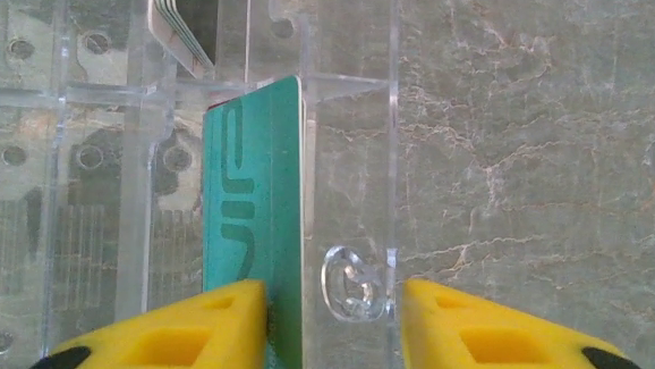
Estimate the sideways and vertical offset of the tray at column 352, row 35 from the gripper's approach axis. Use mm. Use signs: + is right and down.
(8, -22)
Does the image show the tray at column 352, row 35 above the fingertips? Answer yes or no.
Yes
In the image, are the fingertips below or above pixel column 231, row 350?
Above
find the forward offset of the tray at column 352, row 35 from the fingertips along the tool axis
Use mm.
139
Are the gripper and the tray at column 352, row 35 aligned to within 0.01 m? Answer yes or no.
No
